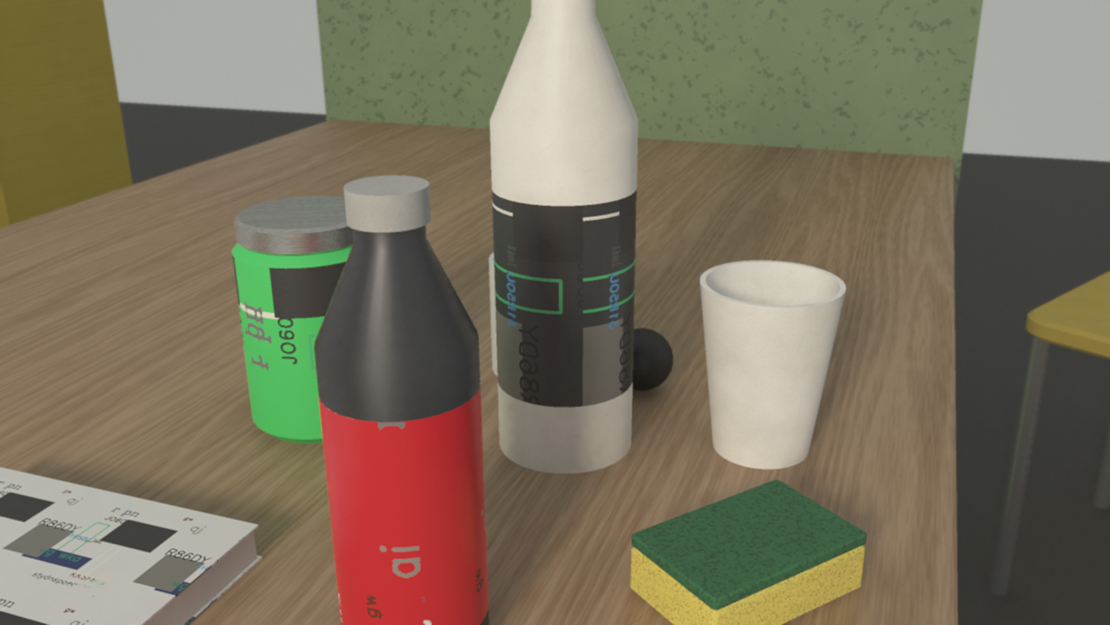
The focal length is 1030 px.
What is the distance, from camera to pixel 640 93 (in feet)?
4.582

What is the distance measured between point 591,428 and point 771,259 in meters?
0.409

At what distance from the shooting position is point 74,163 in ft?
6.324

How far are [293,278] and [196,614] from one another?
7.22 inches

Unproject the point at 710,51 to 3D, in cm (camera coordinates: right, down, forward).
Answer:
(20.3, -34.1, 134.6)

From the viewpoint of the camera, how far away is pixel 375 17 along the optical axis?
1.491 m

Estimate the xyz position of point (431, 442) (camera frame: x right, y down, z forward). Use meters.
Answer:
(-0.044, 0.047, 0.372)

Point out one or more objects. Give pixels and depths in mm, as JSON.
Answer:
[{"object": "sponge", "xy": [748, 559], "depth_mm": 434}, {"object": "ball", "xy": [650, 359], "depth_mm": 636}]

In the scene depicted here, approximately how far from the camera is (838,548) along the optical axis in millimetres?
442

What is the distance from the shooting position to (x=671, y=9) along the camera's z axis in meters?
1.345

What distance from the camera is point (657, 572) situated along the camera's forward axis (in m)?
0.439

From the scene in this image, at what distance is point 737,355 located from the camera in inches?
21.19

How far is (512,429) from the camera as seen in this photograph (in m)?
0.566

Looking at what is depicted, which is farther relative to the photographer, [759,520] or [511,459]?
[511,459]

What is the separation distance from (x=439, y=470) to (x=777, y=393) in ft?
0.750

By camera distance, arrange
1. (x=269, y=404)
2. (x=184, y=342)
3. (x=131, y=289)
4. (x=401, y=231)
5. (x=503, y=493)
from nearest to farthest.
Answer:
(x=401, y=231) < (x=503, y=493) < (x=269, y=404) < (x=184, y=342) < (x=131, y=289)

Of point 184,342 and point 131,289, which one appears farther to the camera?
point 131,289

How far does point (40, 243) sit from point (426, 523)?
74.7cm
